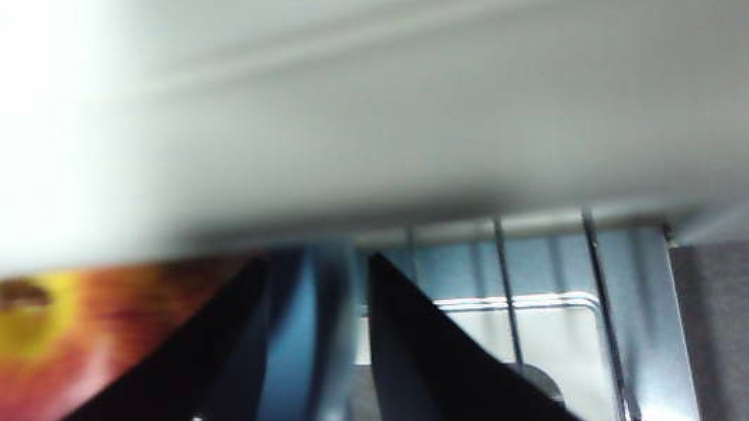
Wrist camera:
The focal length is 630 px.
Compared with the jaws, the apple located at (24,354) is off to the left.
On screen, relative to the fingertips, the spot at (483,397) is lower.
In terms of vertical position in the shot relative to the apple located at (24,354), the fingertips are further up.
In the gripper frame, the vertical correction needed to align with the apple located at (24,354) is 2.1 centimeters down.
